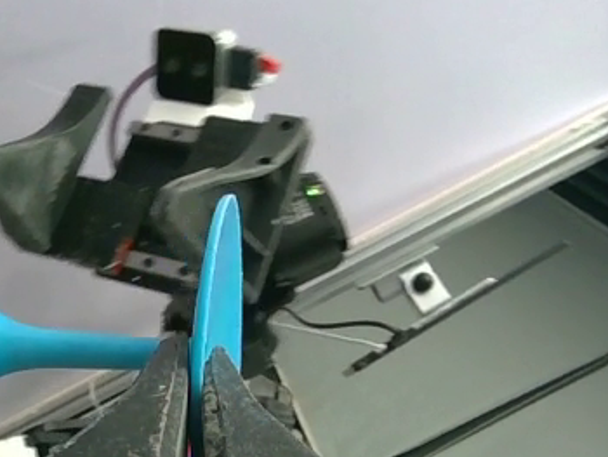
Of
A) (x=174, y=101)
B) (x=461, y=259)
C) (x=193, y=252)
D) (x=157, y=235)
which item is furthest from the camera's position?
(x=461, y=259)

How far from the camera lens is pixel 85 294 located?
2.399ft

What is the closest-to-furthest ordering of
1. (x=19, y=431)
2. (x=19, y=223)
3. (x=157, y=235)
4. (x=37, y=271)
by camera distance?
(x=19, y=223)
(x=157, y=235)
(x=37, y=271)
(x=19, y=431)

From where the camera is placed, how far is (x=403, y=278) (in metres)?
0.796

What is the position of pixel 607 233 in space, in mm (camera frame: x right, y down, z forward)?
(1444, 32, 3519)

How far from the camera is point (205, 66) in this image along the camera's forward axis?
386mm

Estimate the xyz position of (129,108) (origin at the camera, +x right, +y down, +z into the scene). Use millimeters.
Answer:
(-167, -114, 641)

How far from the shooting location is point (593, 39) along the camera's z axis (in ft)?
2.549

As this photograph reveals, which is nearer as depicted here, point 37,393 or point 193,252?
point 193,252

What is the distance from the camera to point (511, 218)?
3810mm

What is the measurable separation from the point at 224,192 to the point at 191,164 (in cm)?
6.5

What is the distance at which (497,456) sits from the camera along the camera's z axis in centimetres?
287.8

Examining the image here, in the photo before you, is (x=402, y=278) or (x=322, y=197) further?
(x=402, y=278)

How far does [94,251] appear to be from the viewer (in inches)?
13.12

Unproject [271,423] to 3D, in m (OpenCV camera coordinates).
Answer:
(-0.005, 0.028, 0.096)

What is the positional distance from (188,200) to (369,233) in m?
0.549

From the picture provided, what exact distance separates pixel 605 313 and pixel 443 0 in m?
2.825

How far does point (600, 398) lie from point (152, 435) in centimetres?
314.0

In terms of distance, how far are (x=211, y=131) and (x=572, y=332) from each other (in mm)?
3113

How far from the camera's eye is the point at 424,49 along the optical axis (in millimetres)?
717

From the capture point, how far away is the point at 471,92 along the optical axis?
0.761 m

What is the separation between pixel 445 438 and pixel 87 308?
8.366 feet

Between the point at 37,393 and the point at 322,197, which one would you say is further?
the point at 37,393
